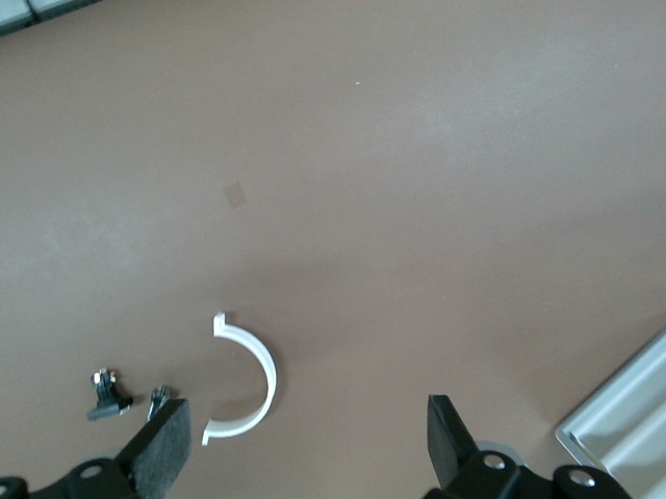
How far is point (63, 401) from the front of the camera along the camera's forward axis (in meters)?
0.60

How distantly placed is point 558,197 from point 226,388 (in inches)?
20.84

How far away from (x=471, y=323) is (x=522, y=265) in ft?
0.34

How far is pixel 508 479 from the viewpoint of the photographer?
0.10 m

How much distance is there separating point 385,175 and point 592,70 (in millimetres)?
288

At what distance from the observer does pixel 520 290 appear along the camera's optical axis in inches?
21.54

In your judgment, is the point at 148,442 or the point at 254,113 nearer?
the point at 148,442

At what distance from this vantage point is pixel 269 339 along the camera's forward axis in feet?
1.87

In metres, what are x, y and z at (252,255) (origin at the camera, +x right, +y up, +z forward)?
(-0.115, -0.002, 0.552)

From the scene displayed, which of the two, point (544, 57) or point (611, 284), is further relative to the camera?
point (611, 284)

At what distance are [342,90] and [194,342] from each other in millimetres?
402

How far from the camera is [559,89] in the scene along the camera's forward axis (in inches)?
19.90

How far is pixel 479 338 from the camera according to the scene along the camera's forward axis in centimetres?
56.0

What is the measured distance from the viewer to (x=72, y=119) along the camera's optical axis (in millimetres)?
532

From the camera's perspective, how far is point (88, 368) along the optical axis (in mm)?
587

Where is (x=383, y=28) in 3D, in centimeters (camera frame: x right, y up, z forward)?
(5.9, 28.3, 50.2)

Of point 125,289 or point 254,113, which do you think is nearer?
point 254,113

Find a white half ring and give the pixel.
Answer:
[273, 376]
